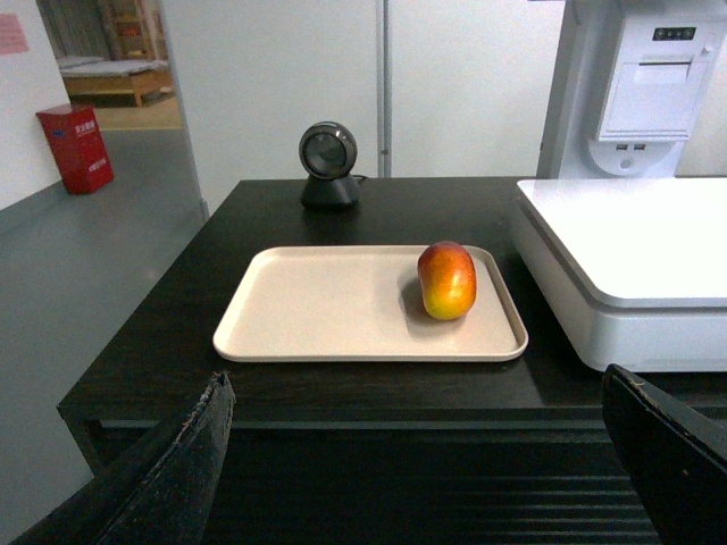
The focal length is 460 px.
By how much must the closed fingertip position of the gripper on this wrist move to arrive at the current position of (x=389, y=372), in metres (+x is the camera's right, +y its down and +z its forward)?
(0.004, 0.060, 0.314)

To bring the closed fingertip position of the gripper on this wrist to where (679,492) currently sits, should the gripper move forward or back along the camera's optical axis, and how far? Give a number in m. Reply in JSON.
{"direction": "back", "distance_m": 0.022}

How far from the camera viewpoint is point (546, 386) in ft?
1.280

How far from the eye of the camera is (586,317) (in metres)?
0.378

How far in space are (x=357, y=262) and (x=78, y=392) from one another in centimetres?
32.8

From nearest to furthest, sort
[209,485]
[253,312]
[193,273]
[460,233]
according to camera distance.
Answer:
[209,485] < [253,312] < [193,273] < [460,233]

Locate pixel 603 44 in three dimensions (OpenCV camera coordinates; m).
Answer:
(0.285, -0.297, 0.563)

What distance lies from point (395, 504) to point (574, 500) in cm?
15.9

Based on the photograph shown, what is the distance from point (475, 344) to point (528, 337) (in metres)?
0.054

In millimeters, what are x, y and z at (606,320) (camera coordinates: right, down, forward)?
(186, 31, 364)

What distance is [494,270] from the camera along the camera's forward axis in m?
0.540

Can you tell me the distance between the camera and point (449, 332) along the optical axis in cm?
45.6

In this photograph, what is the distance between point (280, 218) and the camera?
72.4 centimetres

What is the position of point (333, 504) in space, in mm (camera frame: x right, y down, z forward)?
(-38, 204, 412)

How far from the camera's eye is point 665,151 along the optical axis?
2.073 ft

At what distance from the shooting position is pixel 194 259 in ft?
2.005

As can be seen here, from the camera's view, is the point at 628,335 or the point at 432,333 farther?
the point at 432,333

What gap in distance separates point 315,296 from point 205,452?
0.435m

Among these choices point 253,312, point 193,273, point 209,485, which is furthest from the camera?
point 193,273

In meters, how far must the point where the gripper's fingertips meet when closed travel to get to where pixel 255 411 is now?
0.314

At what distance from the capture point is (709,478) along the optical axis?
7.2cm

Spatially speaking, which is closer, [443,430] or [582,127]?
[443,430]

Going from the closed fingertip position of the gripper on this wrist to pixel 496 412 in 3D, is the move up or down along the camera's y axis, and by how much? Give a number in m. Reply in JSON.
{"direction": "down", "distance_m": 0.086}

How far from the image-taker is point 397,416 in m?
0.375

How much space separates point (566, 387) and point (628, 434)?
12.72 inches

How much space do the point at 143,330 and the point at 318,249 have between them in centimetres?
23.5
